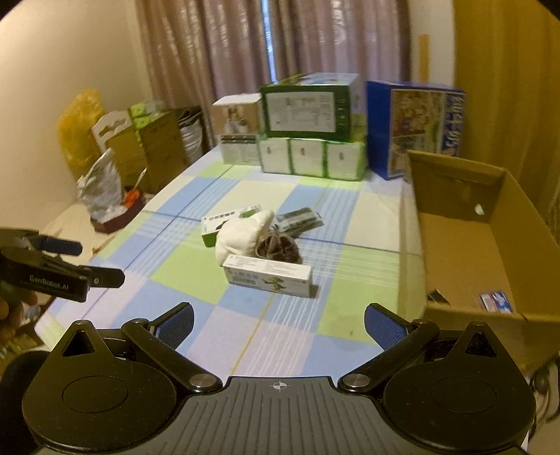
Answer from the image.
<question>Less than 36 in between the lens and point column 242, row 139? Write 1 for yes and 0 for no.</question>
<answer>1</answer>
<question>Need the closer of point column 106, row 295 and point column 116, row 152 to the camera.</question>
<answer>point column 106, row 295</answer>
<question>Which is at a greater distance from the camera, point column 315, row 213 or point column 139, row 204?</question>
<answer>point column 139, row 204</answer>
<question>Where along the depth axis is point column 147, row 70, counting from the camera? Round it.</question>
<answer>60 in</answer>
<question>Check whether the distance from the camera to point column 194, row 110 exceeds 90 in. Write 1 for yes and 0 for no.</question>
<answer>0</answer>
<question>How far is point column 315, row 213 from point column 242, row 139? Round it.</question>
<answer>13 in</answer>
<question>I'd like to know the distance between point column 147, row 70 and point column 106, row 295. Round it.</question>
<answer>77 in</answer>
